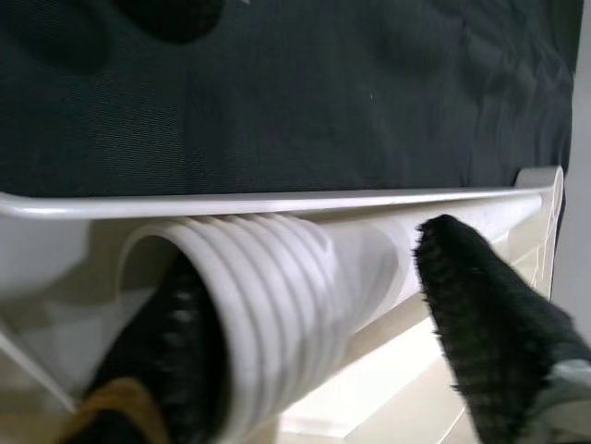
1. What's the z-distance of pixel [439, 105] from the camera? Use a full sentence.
In this image, the depth of pixel [439, 105] is roughly 19 centimetres.
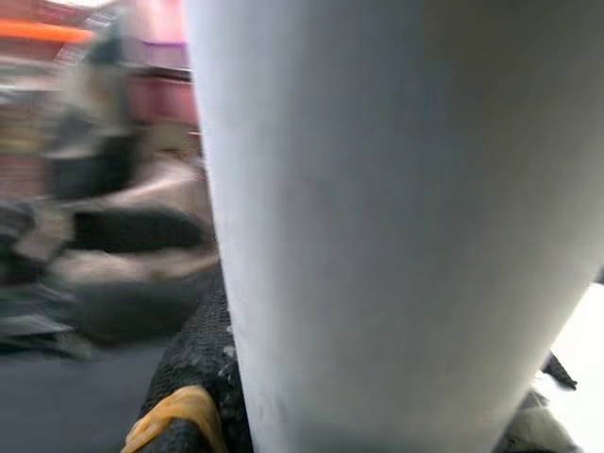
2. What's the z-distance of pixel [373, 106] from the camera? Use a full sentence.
In this image, the depth of pixel [373, 106] is roughly 4 centimetres.
